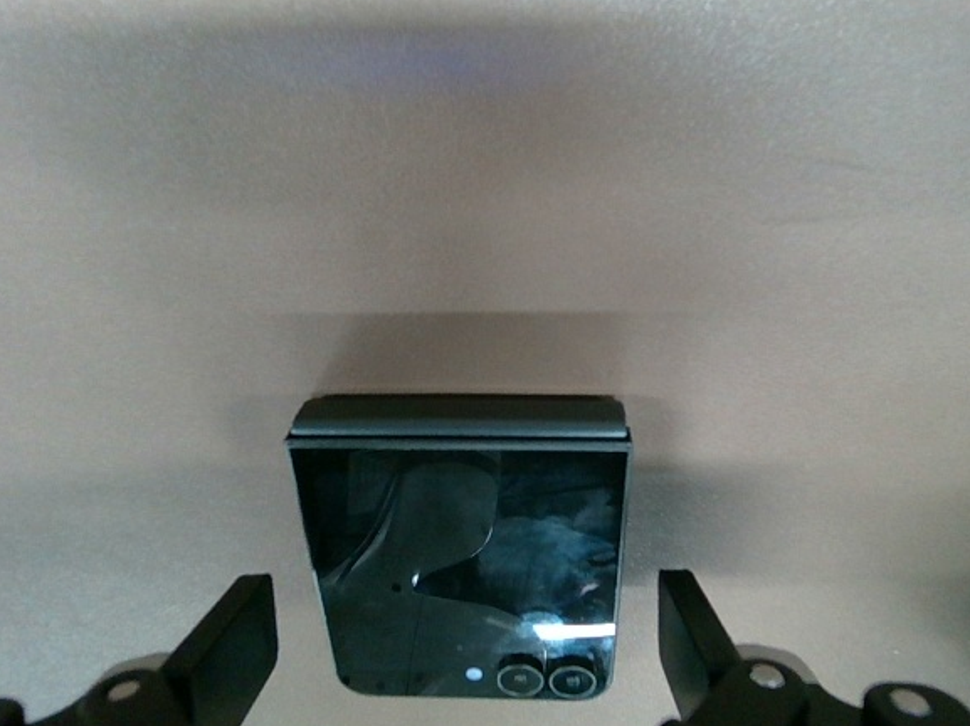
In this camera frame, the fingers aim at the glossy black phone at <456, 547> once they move up.
